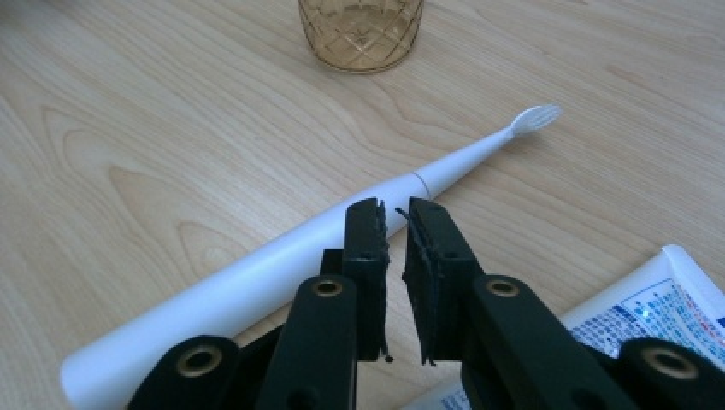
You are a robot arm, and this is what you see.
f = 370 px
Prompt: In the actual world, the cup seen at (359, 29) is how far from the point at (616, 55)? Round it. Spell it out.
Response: six inches

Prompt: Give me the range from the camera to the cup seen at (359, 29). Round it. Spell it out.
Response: eight inches

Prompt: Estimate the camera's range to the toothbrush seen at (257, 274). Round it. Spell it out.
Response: six inches

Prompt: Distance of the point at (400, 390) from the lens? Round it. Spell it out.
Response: five inches

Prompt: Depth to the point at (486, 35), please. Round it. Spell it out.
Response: nine inches

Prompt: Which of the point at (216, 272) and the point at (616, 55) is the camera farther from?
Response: the point at (616, 55)

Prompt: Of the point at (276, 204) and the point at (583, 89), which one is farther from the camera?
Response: the point at (583, 89)

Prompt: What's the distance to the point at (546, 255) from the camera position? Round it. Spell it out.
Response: six inches

